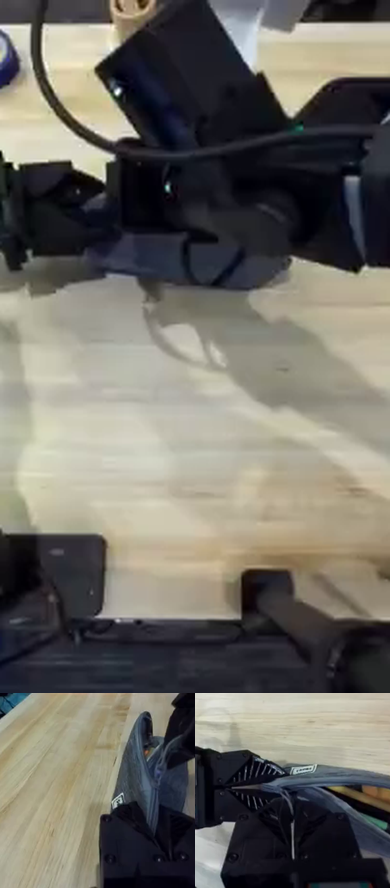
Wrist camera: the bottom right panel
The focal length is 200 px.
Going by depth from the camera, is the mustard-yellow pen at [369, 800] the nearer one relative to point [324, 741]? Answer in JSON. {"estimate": true}
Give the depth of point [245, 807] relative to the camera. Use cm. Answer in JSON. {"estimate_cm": 23.7}
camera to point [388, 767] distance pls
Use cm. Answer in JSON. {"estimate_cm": 27.1}
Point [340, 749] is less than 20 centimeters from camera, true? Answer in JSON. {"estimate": false}
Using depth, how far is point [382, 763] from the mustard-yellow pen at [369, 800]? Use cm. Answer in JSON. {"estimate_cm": 8.2}
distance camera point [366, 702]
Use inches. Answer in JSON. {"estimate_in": 11.3}
